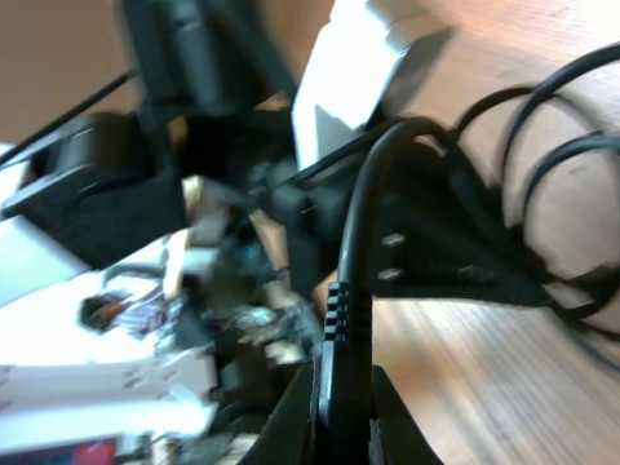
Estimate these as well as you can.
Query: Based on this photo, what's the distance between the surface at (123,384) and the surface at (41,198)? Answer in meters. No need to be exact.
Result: 0.20m
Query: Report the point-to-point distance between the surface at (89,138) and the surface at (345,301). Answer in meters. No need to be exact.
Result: 0.19m
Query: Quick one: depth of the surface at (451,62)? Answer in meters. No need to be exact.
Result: 0.37m
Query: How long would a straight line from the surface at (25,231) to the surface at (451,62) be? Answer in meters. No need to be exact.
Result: 0.35m
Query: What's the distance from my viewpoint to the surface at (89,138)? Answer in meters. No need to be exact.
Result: 0.22m
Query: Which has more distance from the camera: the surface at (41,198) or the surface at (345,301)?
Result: the surface at (41,198)
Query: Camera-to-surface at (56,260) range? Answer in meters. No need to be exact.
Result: 0.24m
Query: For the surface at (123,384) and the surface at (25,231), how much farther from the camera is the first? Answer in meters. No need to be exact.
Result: 0.13m
